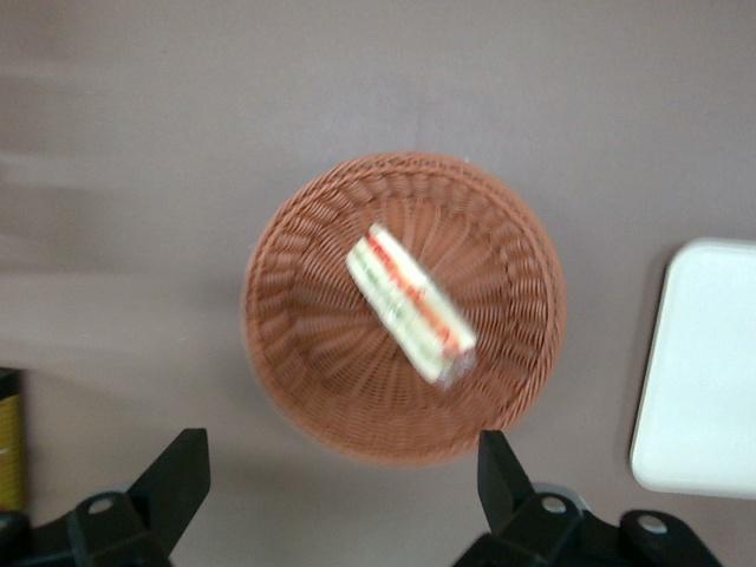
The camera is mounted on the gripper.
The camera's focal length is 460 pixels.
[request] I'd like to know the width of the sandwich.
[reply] roughly 0.053 m
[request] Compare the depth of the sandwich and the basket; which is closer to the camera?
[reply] the sandwich
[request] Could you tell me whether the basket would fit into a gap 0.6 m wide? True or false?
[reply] true
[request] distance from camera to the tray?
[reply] roughly 0.477 m
